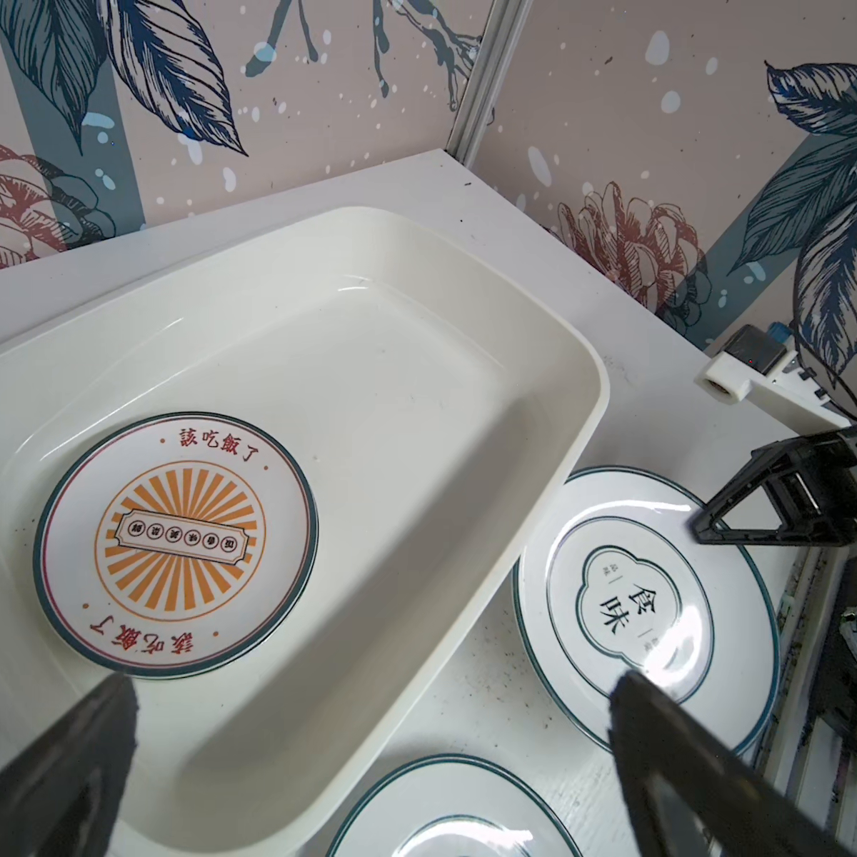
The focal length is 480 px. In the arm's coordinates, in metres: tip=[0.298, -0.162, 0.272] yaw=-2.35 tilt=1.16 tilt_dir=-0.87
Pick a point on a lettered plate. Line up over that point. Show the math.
Lettered plate: at (629, 596)
Spot straight below the gripper: (278, 792)
Offset right in the picture: about 0.224 m
Offset up in the picture: about 0.099 m
Picture right, in the arm's axes = (cos(yaw), sin(yaw)) = (cos(-2.35), sin(-2.35)) = (-0.703, -0.711)
Picture up, in the arm's axes = (-sin(yaw), cos(yaw)) = (0.711, -0.703)
Move = offset right * picture right + offset up * picture up = 0.224 * (-0.703, -0.711) + 0.099 * (0.711, -0.703) = (-0.087, -0.229) m
Goal = tip + move = (0.298, -0.162) + (-0.087, -0.229) = (0.211, -0.391) m
Distance to move = sqrt((-0.087)^2 + (-0.229)^2) = 0.245 m
Already lined up (within 0.02 m)? 0.245 >= 0.02, so no
